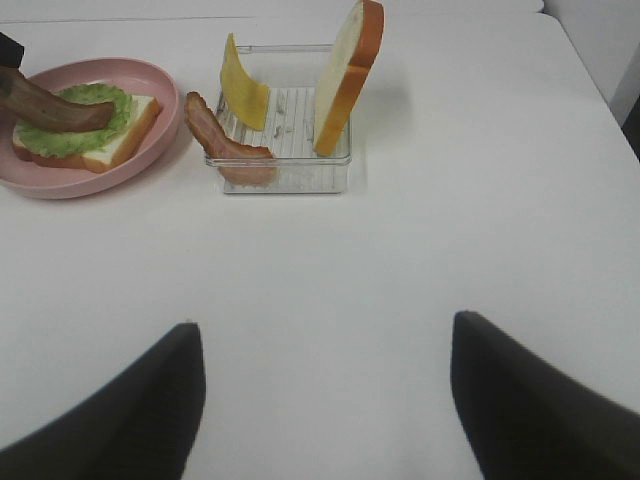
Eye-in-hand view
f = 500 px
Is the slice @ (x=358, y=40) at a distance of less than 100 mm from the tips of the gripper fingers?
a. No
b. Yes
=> a. No
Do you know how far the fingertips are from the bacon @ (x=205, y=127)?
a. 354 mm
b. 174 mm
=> a. 354 mm
